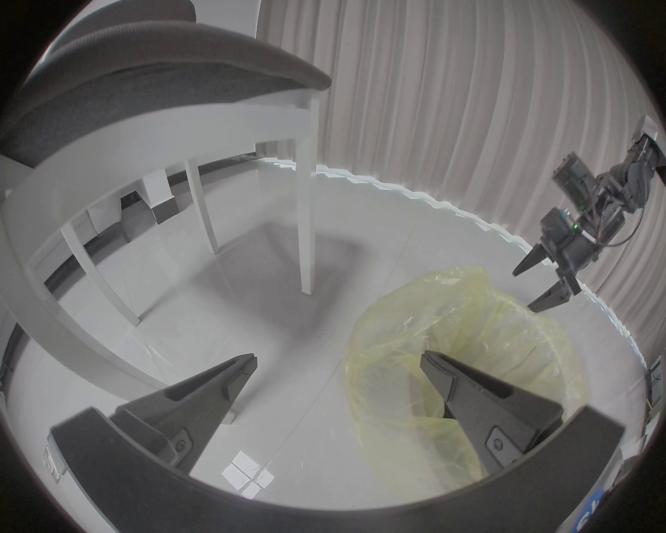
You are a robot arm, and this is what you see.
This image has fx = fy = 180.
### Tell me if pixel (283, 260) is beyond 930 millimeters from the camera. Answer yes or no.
no

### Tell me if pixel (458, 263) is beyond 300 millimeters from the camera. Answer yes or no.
yes

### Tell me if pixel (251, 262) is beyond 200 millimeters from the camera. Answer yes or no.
yes

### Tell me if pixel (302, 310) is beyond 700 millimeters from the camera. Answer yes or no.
no

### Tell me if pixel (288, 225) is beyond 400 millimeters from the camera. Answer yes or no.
yes

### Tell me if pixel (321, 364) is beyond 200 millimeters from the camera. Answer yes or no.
yes

